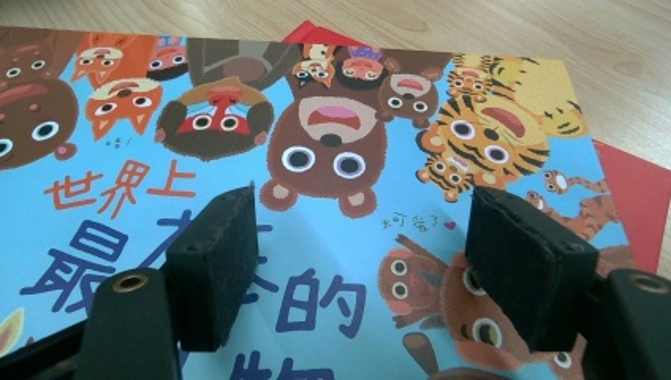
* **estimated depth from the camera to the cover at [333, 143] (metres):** 0.128
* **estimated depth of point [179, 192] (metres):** 0.117
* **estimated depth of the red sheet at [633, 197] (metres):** 0.127
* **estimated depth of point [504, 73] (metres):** 0.146
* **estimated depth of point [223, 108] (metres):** 0.136
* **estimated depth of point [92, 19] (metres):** 0.200
